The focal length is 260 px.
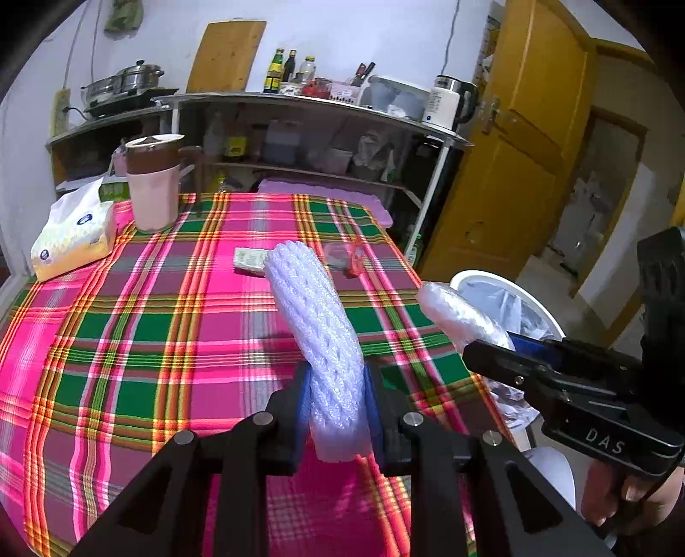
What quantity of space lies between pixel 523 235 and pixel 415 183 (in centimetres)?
74.0

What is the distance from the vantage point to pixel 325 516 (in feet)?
0.411

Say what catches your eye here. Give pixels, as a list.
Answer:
- white foam net sleeve (317, 334)

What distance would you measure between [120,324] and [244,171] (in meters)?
1.174

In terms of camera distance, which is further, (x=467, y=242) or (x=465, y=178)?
(x=467, y=242)

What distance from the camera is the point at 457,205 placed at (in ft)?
3.406

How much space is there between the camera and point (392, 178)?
118.7cm

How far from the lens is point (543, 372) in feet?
0.305

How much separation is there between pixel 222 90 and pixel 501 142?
49.99 inches

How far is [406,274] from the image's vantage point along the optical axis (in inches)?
13.97

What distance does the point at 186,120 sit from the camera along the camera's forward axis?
28.25 inches

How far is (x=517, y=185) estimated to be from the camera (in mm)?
1001

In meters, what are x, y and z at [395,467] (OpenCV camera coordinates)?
(0.016, 0.049, 0.064)

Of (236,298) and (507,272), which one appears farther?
(507,272)

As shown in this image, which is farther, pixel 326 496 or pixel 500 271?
pixel 500 271

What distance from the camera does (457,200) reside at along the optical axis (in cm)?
101.9

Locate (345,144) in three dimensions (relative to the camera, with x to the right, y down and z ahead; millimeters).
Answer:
(31, -785, 1170)

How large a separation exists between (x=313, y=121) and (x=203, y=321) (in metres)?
1.230
